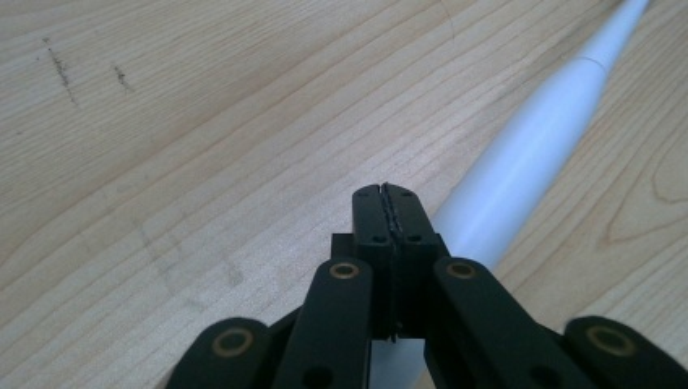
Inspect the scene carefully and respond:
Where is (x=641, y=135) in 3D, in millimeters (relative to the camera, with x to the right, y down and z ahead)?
(119, -23, 139)

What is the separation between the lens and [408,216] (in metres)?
0.086

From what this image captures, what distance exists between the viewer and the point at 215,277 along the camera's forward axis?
12.2 cm

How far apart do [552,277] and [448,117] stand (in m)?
0.070

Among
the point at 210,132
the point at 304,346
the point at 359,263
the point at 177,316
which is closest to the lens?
the point at 304,346

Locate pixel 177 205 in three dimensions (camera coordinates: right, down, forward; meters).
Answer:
(-0.061, 0.004, 0.130)

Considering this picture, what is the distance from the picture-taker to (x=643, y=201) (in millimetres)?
130

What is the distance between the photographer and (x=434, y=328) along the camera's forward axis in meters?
0.074

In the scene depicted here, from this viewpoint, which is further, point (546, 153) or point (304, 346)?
point (546, 153)

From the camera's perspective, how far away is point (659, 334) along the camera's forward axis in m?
0.116

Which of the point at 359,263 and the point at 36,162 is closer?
the point at 359,263

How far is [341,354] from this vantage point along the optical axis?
52 mm

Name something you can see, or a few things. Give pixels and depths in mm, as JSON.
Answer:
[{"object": "white handle", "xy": [520, 170], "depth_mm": 116}]

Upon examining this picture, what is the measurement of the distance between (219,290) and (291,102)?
0.253 ft

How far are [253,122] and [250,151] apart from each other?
0.013 meters

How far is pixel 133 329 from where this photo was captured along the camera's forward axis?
0.382 ft

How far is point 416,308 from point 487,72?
113 mm

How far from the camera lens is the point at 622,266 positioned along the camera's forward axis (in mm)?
123
